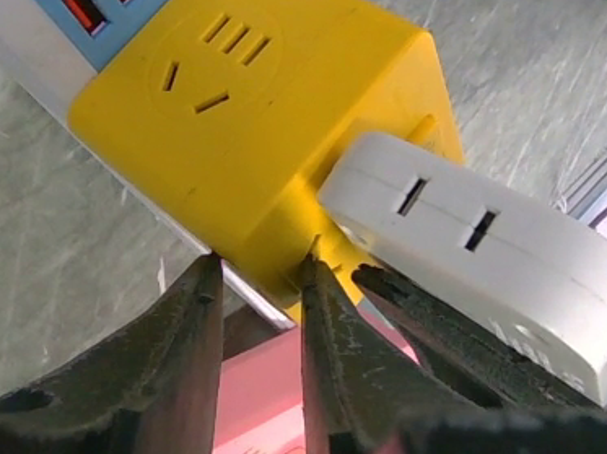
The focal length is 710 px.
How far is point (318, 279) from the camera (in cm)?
12.4
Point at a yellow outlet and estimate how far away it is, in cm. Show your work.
Position in the image: (270, 69)
Edge pixels: (190, 230), (375, 7)
Span in pixels = √((375 − 190)² + (230 − 7)²) = 290 px
Real span ≈ 5.5 cm
Distance from the camera = focal length × real span ÷ span in pixels = 710 × 5.5 ÷ 290 = 13.5 cm
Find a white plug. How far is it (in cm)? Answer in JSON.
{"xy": [497, 253], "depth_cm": 10.6}
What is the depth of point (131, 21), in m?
0.15
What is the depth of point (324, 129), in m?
0.13
